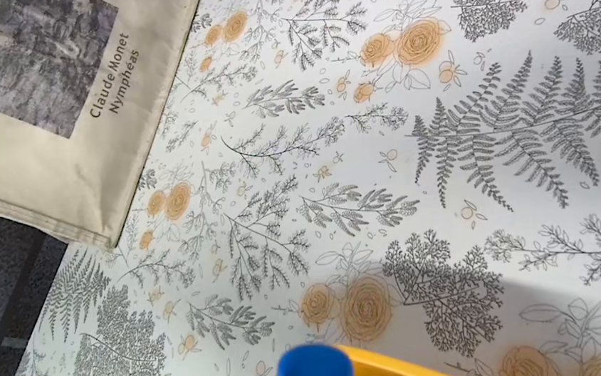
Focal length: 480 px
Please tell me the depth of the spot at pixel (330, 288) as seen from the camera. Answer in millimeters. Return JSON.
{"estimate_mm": 357}
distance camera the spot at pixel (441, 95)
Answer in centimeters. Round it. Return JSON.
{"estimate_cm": 34}
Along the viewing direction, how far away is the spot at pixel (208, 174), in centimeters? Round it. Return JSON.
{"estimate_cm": 49}
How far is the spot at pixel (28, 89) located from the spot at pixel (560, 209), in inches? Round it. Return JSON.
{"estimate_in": 21}
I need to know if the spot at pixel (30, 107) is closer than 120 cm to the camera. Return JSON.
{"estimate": true}
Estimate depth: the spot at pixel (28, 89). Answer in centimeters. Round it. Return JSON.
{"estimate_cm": 52}
